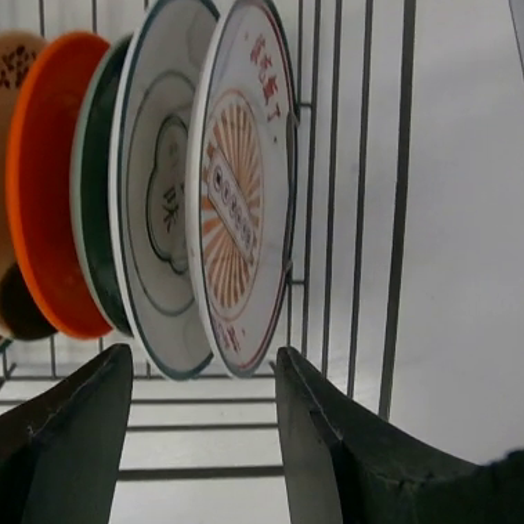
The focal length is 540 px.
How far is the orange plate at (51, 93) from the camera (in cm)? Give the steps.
Physical span ≈ 12.3 cm
Edges: (56, 39), (58, 329)
Apparent span = √((58 − 56)² + (329 − 39)²) = 290 px
Depth = focal length × physical span ÷ apparent span = 540 × 12.3 ÷ 290 = 22.9 cm
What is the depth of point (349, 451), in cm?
7.6
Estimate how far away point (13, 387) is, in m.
0.362
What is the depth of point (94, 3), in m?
0.324
